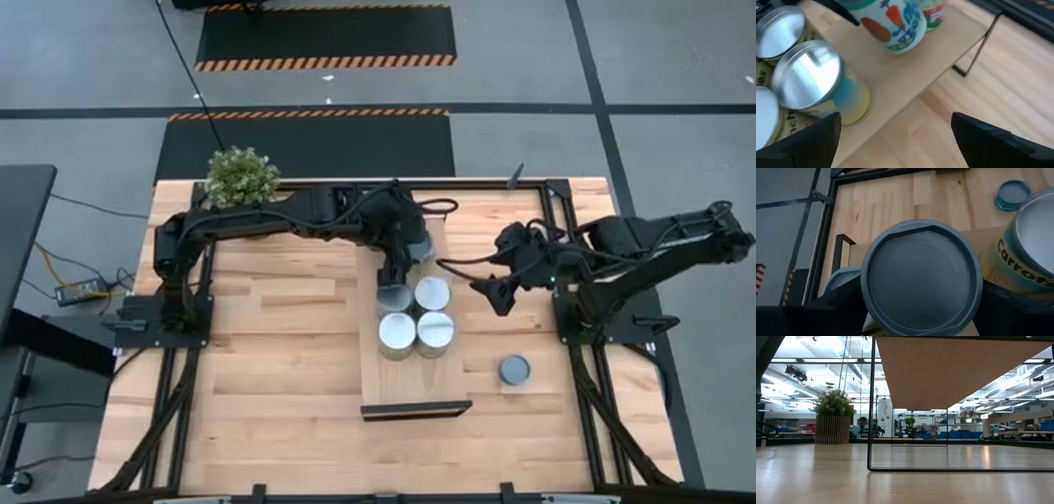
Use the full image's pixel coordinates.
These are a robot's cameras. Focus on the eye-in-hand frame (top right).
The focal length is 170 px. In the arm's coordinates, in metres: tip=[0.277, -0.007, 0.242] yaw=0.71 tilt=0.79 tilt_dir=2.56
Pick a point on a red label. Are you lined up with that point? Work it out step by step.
Red label: pixel (933, 10)
Going straight down, the gripper lands at: (922, 146)
Gap right in the image ≈ 0.037 m
Gap up in the image ≈ 0.150 m
Image right, in the arm's axes = (cos(yaw), sin(yaw)) = (cos(0.71), sin(0.71)) = (0.758, 0.652)
Image up, in the arm's axes = (-sin(yaw), cos(yaw)) = (-0.652, 0.758)
Move = gap right × image right + gap up × image up = 0.037 × (0.758, 0.652) + 0.150 × (-0.652, 0.758) = (-0.070, 0.138) m
Goal = tip + move = (0.277, -0.007) + (-0.070, 0.138) = (0.207, 0.131) m
Distance to move = √((-0.070)² + 0.138²) = 0.155 m
Lined up (within 0.02 m)? 0.155 ≥ 0.02, so no
